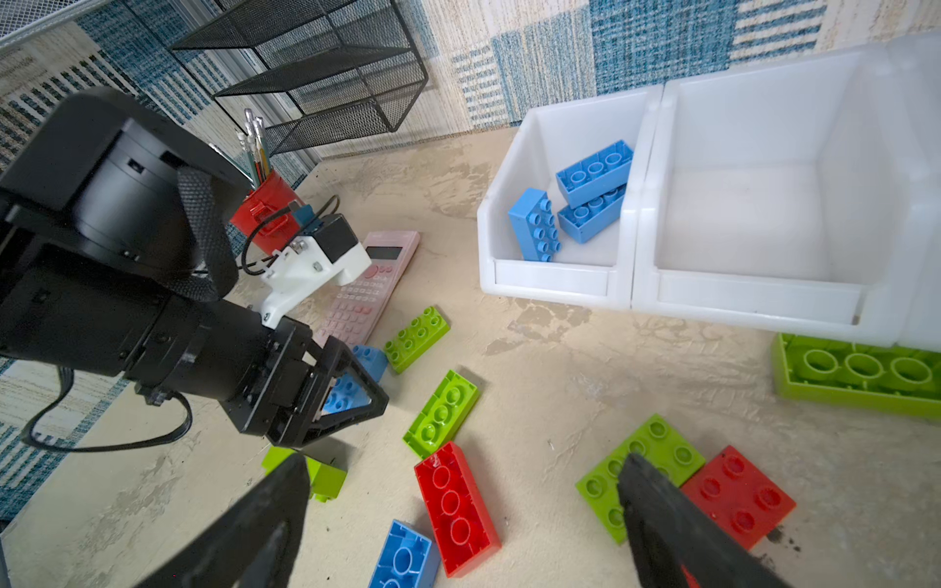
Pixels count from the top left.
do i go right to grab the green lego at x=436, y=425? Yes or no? no
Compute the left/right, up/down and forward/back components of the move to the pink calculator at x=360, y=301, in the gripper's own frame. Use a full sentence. In the end effector's frame, the offset from the fingertips to the pink calculator at x=360, y=301 is 11.5 centimeters left, 9.3 centimeters down and 27.1 centimeters forward.
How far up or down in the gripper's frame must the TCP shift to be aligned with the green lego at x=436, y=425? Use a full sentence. The up/down move of the end effector in its own frame that lines it up with the green lego at x=436, y=425 is 11.7 centimeters down.
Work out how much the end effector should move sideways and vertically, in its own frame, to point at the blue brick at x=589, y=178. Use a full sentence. To center the blue brick at x=589, y=178 on the tool axis, the gripper moves 11.7 centimeters right and 3.7 centimeters up.
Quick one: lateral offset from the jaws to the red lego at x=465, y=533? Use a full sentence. Measured sideways from the fingers, the position of the red lego at x=465, y=533 is 0.2 centimeters right.
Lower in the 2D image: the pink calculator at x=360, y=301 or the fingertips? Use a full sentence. The fingertips are lower in the 2D image.
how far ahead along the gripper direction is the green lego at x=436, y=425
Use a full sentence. To be level with the green lego at x=436, y=425, the gripper must still advance 12.5 centimeters.
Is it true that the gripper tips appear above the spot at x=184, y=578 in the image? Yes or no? Yes.
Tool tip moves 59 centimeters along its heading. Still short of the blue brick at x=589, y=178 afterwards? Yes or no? no
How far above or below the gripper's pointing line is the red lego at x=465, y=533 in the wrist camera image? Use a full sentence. In gripper coordinates, the vertical delta from the gripper's pointing axis to the red lego at x=465, y=533 is 12.6 centimeters down.
